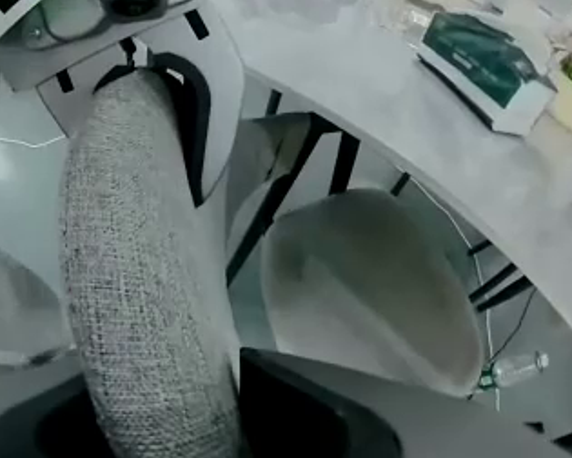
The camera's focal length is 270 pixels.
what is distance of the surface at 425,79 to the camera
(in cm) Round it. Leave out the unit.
32

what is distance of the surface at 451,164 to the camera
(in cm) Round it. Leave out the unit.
23

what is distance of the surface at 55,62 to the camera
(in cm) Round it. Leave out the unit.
9

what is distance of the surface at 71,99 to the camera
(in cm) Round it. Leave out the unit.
10

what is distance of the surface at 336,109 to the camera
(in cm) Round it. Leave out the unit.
23

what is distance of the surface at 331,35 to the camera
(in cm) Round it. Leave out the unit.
35

